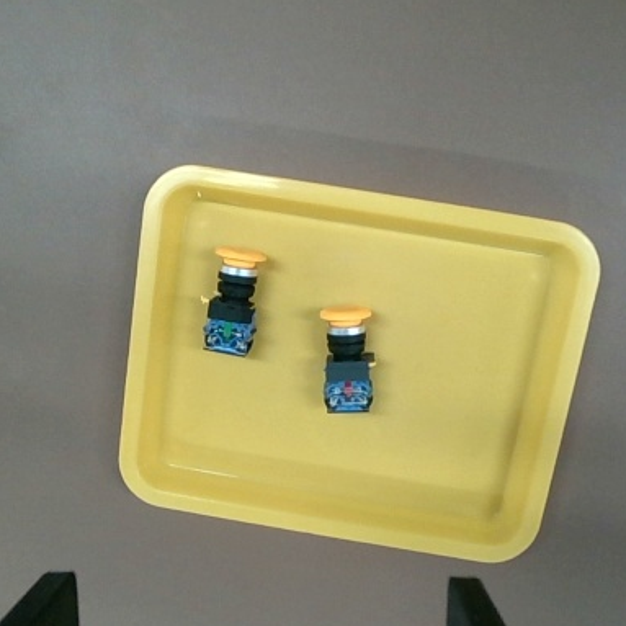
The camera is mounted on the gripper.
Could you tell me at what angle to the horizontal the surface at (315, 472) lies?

1 degree.

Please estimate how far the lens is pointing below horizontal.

83 degrees.

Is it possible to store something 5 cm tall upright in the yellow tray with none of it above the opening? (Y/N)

N.

